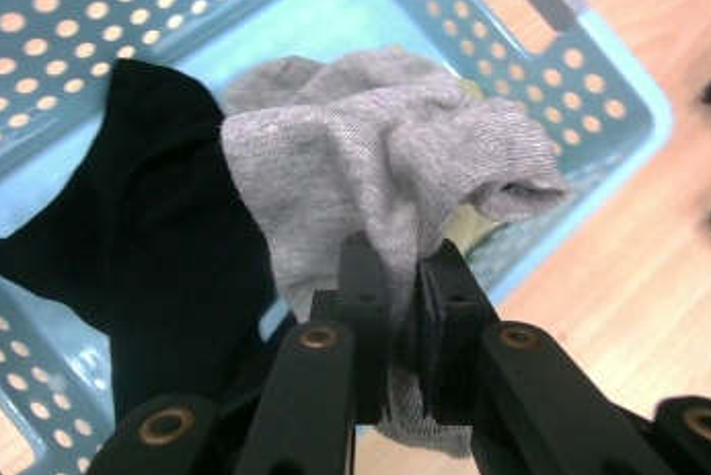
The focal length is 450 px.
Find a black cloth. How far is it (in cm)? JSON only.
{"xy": [140, 249], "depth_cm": 21.5}
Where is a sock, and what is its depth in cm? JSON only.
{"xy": [368, 161], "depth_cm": 9.8}
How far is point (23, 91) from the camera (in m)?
0.202
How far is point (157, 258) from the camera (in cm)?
21.7
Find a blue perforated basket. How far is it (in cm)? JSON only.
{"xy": [17, 50], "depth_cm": 18.6}
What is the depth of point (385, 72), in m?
0.186
